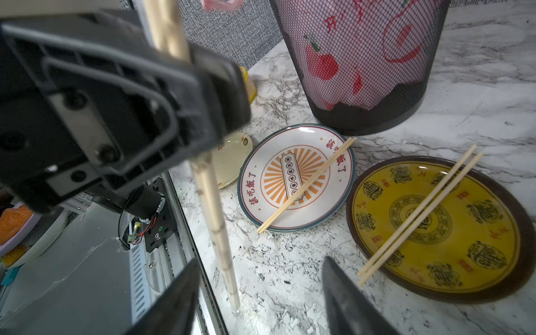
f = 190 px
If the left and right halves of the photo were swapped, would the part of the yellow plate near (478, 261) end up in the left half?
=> Yes
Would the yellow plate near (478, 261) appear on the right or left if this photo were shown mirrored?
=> Left
